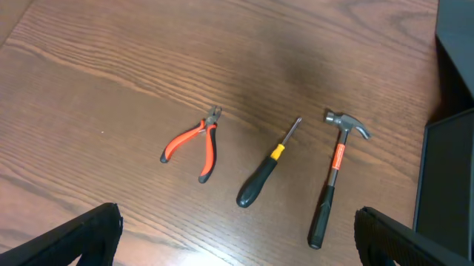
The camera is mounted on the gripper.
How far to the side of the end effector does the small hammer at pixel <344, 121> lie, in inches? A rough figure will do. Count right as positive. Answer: 6
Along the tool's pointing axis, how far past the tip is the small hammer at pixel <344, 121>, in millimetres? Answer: 242
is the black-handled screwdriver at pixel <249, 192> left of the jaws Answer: no
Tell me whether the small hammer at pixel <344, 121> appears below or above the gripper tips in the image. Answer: above
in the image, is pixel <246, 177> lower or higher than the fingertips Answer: higher
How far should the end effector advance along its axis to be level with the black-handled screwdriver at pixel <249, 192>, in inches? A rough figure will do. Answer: 7
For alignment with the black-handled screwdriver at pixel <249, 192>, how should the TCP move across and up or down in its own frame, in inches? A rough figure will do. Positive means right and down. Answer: 1, 5
